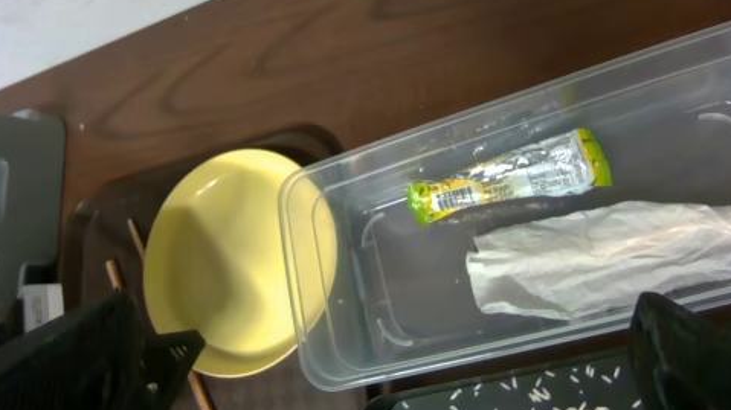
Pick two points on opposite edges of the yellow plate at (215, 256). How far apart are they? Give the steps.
Real size ≈ 18.5 cm
Edges: (218, 375), (222, 154)
Size in the image = sqrt((222 - 218)^2 + (375 - 154)^2) = 221 px
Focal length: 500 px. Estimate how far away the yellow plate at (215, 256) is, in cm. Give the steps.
Depth = focal length * real size / size in the image = 500 * 18.5 / 221 = 41.9 cm
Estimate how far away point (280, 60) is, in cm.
47.9
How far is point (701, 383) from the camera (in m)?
0.075
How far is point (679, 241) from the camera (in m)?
0.303
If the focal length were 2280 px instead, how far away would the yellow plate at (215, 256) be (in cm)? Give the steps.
Depth = focal length * real size / size in the image = 2280 * 18.5 / 221 = 190.9 cm
